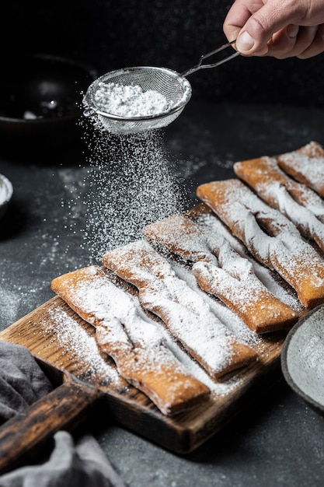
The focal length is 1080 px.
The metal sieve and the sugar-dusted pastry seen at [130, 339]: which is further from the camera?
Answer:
The metal sieve
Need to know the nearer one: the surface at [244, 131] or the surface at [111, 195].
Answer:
The surface at [111, 195]
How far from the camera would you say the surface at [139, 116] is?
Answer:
31.2 in
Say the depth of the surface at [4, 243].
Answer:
34.1 in
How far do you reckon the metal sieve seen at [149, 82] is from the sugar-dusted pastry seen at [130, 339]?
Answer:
8.7 in
